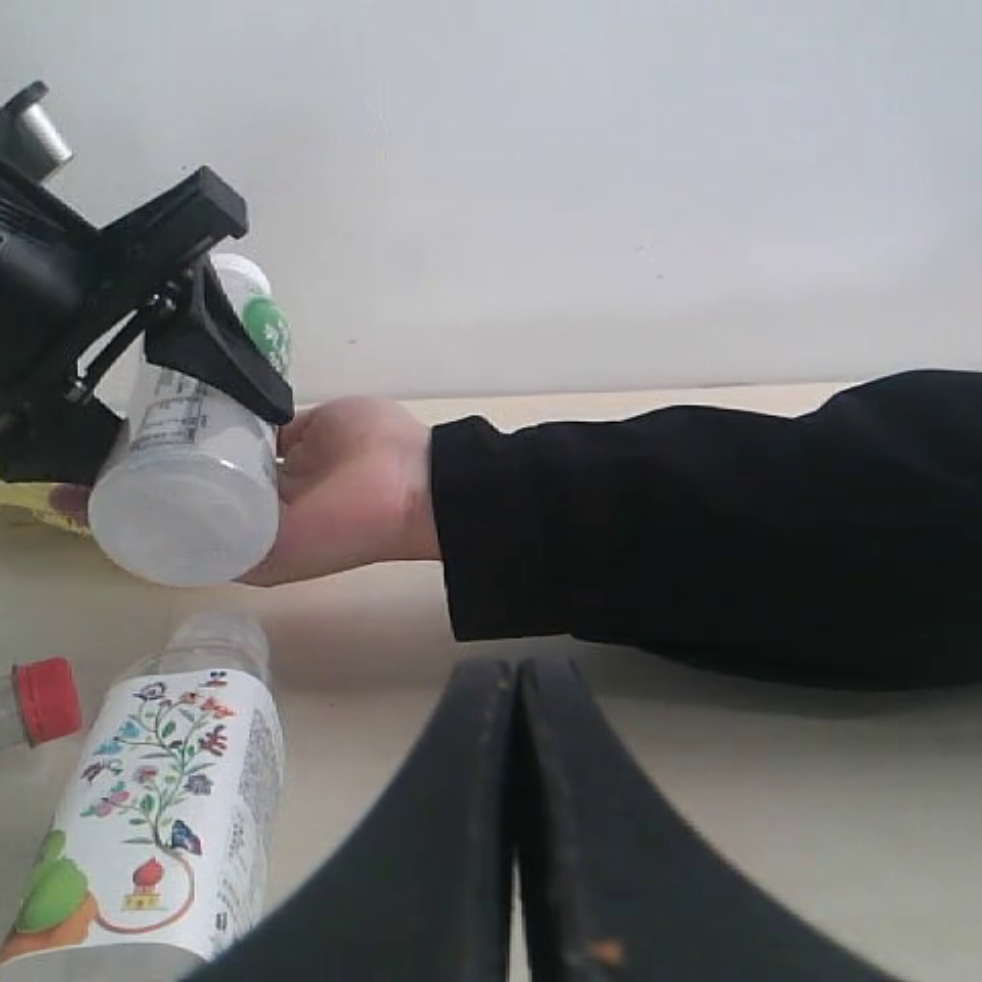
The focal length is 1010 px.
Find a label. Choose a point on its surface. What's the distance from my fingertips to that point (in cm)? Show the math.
Where the fingertips would meet: at (515, 734), depth ~ 12.0 cm
Label: at (152, 858), depth ~ 27.5 cm
Forward = object depth - fingertip depth = 27.5 - 12.0 = 15.5 cm
Right of the fingertips ~ -9.6 cm
Down from the fingertips ~ 7.7 cm
Straight-line distance = sqrt(forward**2 + right**2 + down**2) = sqrt(15.5**2 + (-9.6)**2 + 7.7**2) = 19.8 cm
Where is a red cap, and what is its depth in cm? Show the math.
Location: (43, 684)
Edges: (39, 660), (56, 736)
Apparent span = sqrt((56 - 39)**2 + (736 - 660)**2) = 78 px
True span ~ 3.0 cm
Distance = focal length * true span / apparent span = 1010 * 3.0 / 78 = 38.8 cm
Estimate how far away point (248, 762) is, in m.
0.324
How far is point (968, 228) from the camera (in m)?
0.650
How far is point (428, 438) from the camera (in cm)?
40.7
